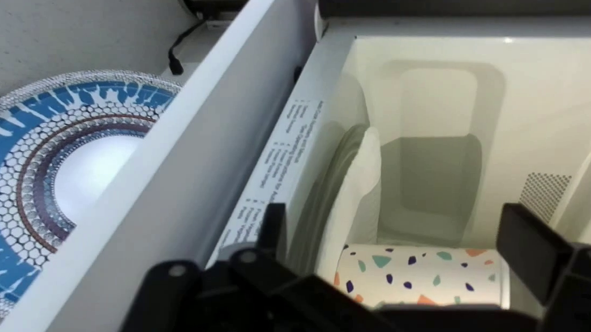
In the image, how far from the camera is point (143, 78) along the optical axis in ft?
2.30

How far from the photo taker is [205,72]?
0.739 feet

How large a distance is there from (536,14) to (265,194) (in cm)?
22.1

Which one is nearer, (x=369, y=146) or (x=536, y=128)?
(x=369, y=146)

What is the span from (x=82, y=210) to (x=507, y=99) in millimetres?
552

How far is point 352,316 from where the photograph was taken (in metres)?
0.08

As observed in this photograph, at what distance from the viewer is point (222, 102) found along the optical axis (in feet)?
0.74

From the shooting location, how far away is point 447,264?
259mm

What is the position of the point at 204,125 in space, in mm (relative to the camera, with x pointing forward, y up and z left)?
(210, 21, 48)

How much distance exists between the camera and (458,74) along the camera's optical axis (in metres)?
0.31

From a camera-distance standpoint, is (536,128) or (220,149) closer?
(220,149)

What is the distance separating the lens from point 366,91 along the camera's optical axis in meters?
0.34

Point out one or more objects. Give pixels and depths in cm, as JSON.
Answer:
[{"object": "white plate", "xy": [365, 170], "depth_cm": 30.3}, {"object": "microwave", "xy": [433, 105], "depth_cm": 34.6}, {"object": "paper cup", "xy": [425, 271], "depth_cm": 25.9}]

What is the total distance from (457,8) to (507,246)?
0.19m

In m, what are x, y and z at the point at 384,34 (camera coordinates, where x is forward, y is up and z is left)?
(0.297, 0.100, -0.068)

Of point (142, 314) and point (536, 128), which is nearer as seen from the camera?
point (142, 314)

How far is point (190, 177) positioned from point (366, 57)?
182 millimetres

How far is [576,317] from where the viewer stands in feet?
0.26
